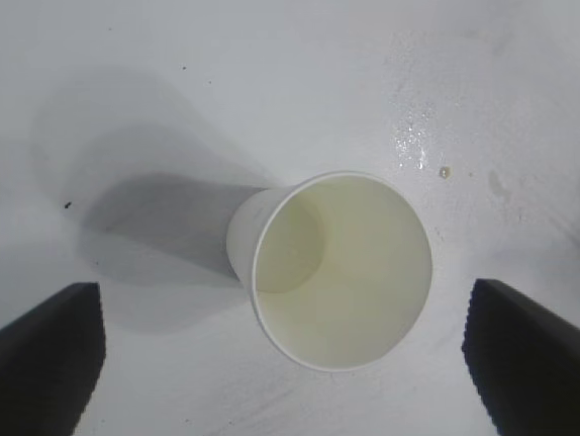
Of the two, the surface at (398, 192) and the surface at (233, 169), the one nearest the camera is the surface at (398, 192).
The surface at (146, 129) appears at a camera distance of 0.221 m.
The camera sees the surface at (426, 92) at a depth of 0.269 m.
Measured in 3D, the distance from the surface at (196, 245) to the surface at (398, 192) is 0.098 m.
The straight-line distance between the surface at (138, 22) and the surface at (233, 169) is 0.073 m.
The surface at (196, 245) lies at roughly 0.234 m from the camera.
